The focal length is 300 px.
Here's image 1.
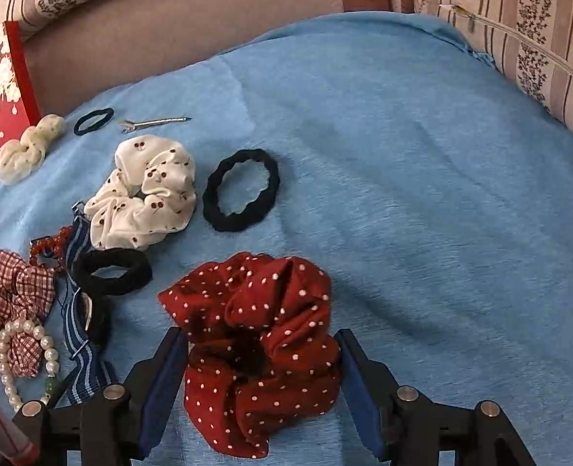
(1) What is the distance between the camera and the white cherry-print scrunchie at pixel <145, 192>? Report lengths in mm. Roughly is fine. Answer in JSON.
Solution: {"estimate_mm": 175}
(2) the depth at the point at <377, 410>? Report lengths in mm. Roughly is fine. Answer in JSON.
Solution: {"estimate_mm": 64}
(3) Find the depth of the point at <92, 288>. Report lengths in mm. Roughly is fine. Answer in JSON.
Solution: {"estimate_mm": 146}
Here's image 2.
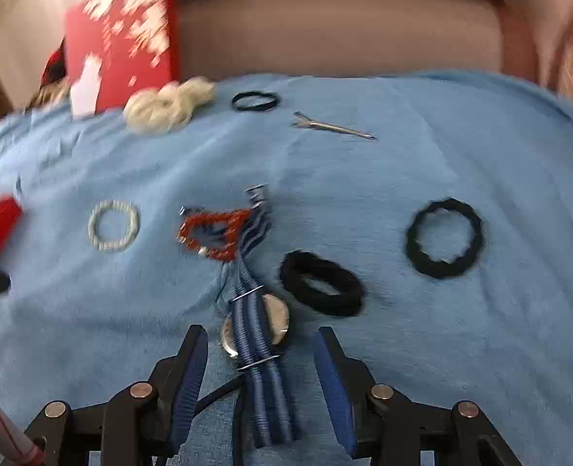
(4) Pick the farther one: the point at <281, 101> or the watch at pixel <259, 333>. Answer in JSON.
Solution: {"estimate": "point at <281, 101>"}
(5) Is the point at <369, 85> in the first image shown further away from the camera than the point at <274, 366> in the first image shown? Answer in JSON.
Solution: {"estimate": true}
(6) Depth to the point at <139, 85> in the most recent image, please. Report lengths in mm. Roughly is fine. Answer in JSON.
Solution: {"estimate_mm": 391}
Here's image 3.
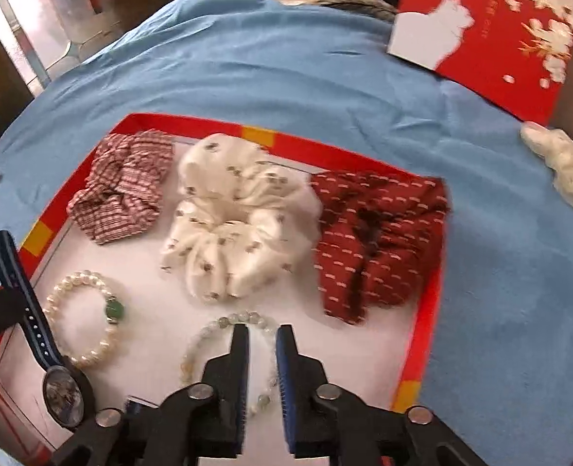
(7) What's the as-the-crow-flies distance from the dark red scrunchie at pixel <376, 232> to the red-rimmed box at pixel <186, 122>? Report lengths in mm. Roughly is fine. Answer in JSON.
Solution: {"estimate_mm": 166}
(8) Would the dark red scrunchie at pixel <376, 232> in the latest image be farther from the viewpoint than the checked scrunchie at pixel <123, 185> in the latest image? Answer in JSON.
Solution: {"estimate": false}
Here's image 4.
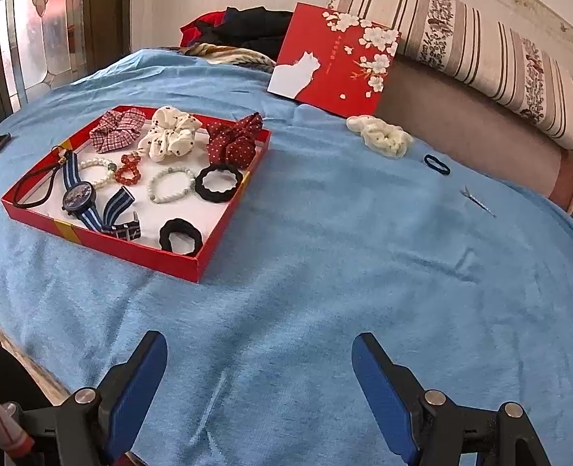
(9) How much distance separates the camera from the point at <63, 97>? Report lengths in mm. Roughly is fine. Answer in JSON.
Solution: {"estimate_mm": 484}
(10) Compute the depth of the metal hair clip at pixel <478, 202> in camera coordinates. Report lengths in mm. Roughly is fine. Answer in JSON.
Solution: {"estimate_mm": 456}
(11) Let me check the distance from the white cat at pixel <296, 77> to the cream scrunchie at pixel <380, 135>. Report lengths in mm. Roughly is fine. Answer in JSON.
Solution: {"estimate_mm": 230}
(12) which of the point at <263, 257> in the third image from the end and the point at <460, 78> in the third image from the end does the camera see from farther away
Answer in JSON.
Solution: {"estimate": "point at <460, 78> in the third image from the end"}
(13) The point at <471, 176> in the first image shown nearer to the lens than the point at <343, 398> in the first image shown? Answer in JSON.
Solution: {"estimate": false}
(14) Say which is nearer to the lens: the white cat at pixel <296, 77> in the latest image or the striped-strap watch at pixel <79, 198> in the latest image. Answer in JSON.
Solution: {"estimate": "striped-strap watch"}
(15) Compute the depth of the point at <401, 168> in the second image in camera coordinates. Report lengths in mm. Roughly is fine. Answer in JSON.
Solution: {"estimate_mm": 231}
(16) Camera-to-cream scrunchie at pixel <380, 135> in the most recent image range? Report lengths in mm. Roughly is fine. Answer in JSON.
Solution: {"estimate_mm": 493}
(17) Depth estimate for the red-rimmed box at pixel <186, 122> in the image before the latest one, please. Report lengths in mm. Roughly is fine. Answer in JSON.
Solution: {"estimate_mm": 217}
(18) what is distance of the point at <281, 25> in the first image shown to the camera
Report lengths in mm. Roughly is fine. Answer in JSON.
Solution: {"estimate_mm": 397}
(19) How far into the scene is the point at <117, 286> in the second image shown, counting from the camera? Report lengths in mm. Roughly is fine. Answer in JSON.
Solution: {"estimate_mm": 183}
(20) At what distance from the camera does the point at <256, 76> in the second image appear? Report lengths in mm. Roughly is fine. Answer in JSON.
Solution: {"estimate_mm": 430}
